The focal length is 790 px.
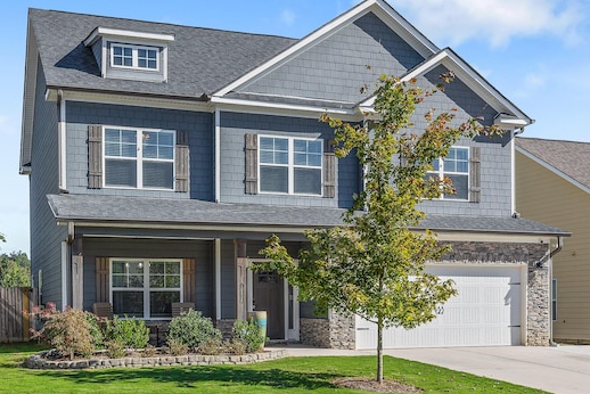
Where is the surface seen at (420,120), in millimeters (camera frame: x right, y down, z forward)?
(3579, -2186, 22757)

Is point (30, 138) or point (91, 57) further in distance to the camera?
point (30, 138)

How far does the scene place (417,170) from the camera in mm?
13853

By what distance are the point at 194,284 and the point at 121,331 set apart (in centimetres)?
395

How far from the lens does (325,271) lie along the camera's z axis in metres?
13.7

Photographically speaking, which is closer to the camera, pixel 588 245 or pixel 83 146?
pixel 83 146

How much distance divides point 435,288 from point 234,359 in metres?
5.00

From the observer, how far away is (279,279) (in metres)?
22.3

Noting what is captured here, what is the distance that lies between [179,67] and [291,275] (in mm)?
10138

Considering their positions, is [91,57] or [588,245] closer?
[91,57]

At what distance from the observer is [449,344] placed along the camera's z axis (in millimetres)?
21700

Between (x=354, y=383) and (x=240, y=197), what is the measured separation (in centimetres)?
818

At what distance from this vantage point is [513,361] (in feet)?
60.5

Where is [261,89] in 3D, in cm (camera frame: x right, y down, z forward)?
(-91, -292, 2157)

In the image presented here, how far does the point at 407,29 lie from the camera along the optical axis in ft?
76.2

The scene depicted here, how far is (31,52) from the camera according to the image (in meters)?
24.3

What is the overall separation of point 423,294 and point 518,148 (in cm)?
1689

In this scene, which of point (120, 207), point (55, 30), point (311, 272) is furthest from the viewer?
point (55, 30)

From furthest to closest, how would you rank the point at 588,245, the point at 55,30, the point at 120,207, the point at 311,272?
1. the point at 588,245
2. the point at 55,30
3. the point at 120,207
4. the point at 311,272

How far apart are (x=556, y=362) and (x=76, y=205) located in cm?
1173

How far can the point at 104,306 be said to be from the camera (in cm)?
1924

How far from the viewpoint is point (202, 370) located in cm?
1515

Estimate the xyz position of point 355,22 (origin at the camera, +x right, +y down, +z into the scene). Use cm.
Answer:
(175, -502, 2298)
